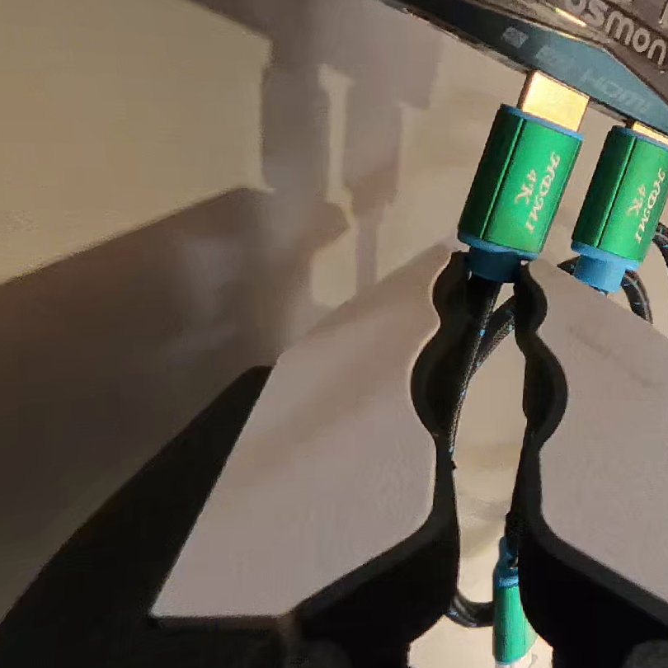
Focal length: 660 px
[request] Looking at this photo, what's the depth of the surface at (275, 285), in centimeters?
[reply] Roughly 17.4 centimeters
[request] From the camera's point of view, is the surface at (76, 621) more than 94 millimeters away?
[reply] No
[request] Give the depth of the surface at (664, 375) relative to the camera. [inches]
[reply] Roughly 3.4 inches
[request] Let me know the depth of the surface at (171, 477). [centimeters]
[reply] Roughly 8.7 centimeters
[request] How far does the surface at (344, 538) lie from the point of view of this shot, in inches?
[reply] Roughly 2.9 inches
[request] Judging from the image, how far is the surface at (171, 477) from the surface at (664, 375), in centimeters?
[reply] Roughly 6.5 centimeters
